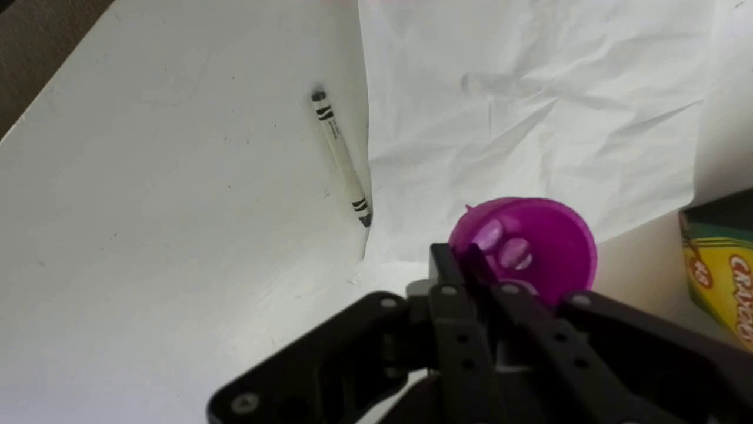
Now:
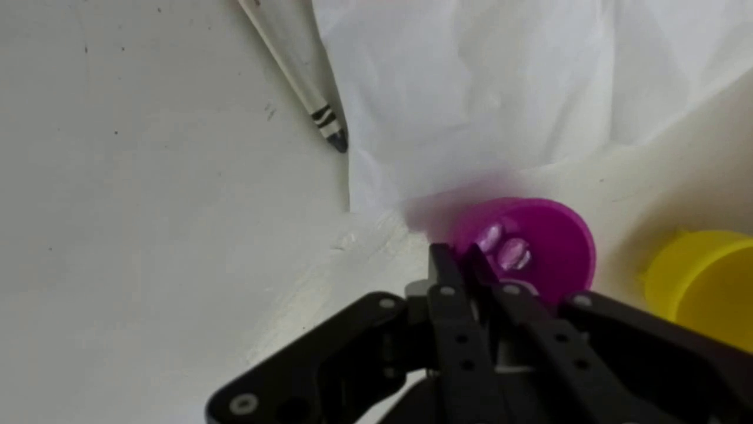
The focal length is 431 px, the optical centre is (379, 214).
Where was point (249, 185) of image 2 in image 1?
[302, 234]
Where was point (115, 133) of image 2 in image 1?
[228, 188]
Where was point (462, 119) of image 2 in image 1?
[445, 222]
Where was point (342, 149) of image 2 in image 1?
[366, 225]
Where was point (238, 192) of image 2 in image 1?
[294, 237]
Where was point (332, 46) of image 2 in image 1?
[373, 166]
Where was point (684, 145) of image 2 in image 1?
hidden
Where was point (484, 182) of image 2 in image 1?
hidden
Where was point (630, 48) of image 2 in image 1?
hidden
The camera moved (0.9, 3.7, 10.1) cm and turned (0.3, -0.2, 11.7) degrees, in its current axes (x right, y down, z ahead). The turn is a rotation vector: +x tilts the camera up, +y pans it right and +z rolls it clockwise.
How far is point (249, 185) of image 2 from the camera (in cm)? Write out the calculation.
Same point in image 1: (302, 234)
Lens distortion: small
Corrected for the turn = (302, 234) rotated by (-0.3, 0.2, -11.7) degrees = (309, 251)
Shift in y = 251 - 185 = 66 px
Pixels from centre = 251 - 214 = 37 px
Depth = (focal length * move down - pixels from centre * move ahead) / shift = (431 * 3.7 - 37 * 10.1) / 66 = (1594.7 - 373.7) / 66 = 1221 / 66 = 18.5 cm
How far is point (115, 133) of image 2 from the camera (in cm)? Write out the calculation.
Same point in image 1: (228, 188)
Lens distortion: small
Corrected for the turn = (228, 188) rotated by (-0.3, 0.2, -11.7) degrees = (228, 221)
Shift in x = 228 - 115 = 113 px
Pixels from centre = 228 - 379 = -151 px
Depth = (focal length * move right - pixels from centre * move ahead) / shift = (431 * 0.9 - (-151) * 10.1) / 113 = (387.9 - (-1525.1)) / 113 = 1913 / 113 = 16.9 cm
